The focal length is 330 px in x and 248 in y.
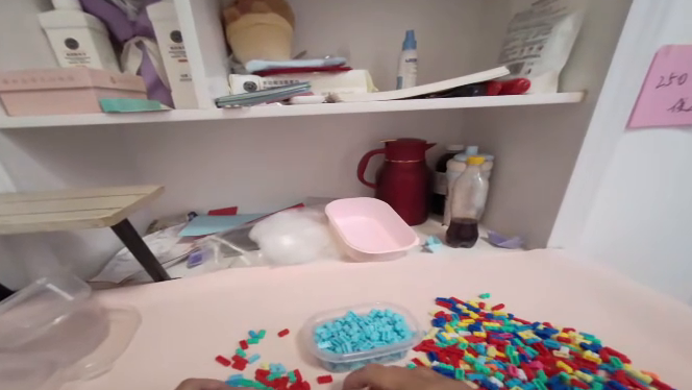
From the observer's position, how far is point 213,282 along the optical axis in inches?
19.15

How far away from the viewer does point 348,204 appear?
679 mm

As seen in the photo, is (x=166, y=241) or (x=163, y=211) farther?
(x=163, y=211)

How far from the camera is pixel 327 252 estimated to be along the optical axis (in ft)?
2.059

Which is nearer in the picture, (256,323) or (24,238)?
(256,323)

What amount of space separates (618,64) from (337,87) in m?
0.415

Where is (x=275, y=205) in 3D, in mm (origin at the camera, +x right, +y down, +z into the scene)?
(-200, 41, 914)

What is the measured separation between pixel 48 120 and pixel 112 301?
349mm

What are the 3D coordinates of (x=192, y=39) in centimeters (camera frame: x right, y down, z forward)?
(-19.2, -25.4, 42.7)

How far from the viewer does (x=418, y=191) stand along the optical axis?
82.3 cm

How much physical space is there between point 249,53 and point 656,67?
62.7 centimetres

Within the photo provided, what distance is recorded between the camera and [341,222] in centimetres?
63.5

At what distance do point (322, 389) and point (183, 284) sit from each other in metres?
0.302

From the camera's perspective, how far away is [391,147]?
79.5 centimetres

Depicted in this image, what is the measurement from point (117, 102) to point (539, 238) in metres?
0.751

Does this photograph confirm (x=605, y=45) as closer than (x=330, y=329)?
No

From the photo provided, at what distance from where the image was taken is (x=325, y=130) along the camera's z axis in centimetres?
92.5

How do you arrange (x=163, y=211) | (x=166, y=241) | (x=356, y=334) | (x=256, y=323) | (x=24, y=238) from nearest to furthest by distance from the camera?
(x=356, y=334)
(x=256, y=323)
(x=24, y=238)
(x=166, y=241)
(x=163, y=211)

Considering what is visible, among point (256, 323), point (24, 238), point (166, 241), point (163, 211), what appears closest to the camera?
point (256, 323)

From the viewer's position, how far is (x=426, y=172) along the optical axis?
811mm

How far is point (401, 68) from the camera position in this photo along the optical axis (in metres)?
0.696

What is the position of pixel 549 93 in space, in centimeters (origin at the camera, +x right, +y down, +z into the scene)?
(30.7, -20.1, 55.6)

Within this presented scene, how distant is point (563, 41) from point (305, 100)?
15.07 inches
